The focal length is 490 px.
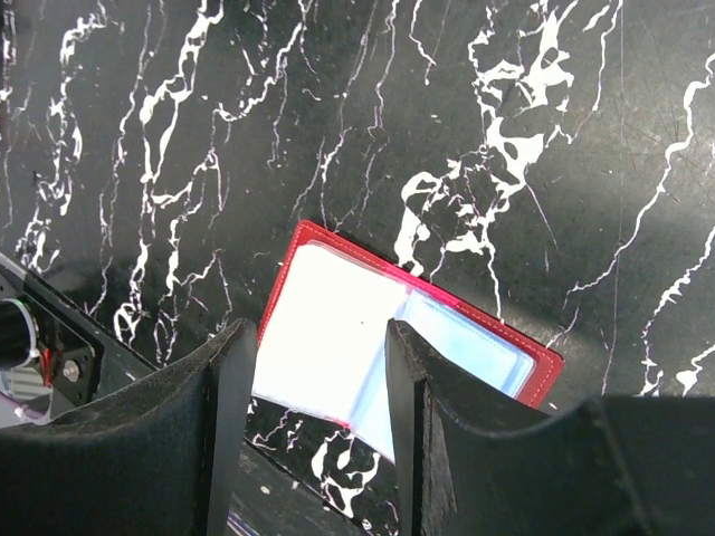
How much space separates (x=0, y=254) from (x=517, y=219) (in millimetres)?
490

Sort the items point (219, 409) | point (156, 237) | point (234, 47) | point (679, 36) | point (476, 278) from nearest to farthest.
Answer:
point (219, 409) < point (679, 36) < point (476, 278) < point (234, 47) < point (156, 237)

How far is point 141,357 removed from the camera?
383 millimetres

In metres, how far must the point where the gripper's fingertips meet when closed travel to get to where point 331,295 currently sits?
0.119

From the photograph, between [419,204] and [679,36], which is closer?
[679,36]

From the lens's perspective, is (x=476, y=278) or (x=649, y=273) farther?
(x=476, y=278)

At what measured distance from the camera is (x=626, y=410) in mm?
34

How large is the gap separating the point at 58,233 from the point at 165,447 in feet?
1.381

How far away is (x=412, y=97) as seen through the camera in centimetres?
25.2

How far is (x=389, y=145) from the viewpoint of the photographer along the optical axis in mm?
262

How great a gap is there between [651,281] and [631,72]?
0.090m

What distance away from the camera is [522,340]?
9.42 inches

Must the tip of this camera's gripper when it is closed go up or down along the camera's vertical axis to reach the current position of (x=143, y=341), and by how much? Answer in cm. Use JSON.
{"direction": "down", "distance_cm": 3.9}

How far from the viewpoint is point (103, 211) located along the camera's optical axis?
381 millimetres

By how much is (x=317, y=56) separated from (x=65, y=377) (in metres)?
0.362

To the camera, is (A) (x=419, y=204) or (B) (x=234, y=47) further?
(B) (x=234, y=47)

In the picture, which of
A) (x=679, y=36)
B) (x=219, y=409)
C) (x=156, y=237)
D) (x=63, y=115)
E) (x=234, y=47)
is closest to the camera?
(x=219, y=409)

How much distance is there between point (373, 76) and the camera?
0.261 meters

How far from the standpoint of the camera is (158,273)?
1.180ft

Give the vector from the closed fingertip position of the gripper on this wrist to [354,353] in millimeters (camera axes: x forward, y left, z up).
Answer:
(120, -11, -28)

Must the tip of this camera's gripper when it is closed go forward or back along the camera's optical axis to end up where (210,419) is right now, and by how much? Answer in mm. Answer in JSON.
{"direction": "back", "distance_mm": 57}

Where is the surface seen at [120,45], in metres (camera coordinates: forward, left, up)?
(0.350, 0.175, 0.164)

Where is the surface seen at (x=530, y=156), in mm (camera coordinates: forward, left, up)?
(230, -81, 52)

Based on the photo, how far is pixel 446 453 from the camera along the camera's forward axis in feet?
0.212

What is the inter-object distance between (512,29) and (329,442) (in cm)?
25.1

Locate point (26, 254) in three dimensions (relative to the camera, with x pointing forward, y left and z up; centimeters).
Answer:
(44.3, 31.2, 1.3)

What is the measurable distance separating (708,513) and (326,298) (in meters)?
0.242
